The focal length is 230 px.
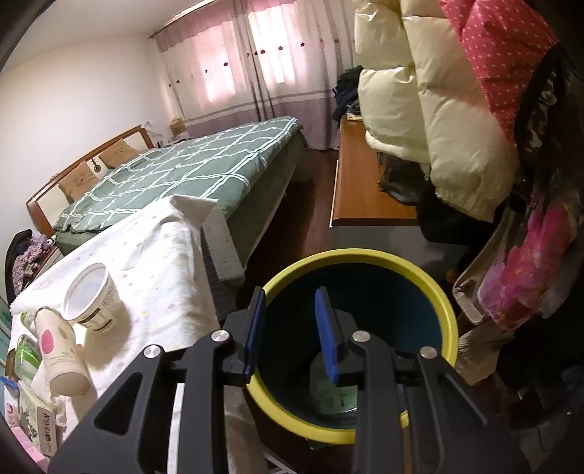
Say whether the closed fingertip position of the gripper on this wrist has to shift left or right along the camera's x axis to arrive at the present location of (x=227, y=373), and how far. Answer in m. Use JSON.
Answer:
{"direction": "left", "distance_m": 0.021}

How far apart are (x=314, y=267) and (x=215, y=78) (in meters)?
3.284

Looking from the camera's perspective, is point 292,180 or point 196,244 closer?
point 196,244

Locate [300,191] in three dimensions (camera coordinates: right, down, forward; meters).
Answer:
(0.113, -0.448, 2.100)

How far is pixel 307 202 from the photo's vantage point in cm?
192.4

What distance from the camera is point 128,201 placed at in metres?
1.121

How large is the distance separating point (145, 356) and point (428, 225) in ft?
1.350

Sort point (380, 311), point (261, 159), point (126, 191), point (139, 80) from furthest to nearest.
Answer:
point (139, 80)
point (126, 191)
point (261, 159)
point (380, 311)

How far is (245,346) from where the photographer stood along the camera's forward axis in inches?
2.84

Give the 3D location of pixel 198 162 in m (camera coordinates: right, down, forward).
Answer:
(-0.597, -0.499, 1.329)

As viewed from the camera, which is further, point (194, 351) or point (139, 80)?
point (139, 80)

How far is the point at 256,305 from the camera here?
10.1 cm

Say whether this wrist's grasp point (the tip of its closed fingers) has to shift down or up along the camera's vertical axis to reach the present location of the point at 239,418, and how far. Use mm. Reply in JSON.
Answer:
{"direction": "down", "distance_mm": 134}

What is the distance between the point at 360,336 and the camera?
0.079 meters

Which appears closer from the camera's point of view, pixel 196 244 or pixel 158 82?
pixel 196 244

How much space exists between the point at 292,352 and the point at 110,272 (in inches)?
12.67

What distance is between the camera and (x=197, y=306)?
0.778ft

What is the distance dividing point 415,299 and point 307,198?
5.844 ft

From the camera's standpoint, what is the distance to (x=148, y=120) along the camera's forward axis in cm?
248.1

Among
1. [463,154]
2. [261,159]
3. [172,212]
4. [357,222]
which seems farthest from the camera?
[261,159]

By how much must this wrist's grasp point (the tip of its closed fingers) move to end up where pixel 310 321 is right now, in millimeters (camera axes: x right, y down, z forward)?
(32, 93, 205)

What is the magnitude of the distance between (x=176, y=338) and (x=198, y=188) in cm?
87.2

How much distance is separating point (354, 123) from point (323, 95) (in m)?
1.232

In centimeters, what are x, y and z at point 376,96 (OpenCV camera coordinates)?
(11.3, -18.4, 23.0)

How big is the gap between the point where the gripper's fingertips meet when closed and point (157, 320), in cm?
16.6

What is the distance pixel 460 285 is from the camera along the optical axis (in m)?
0.241

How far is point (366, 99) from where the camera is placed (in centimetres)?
25.7
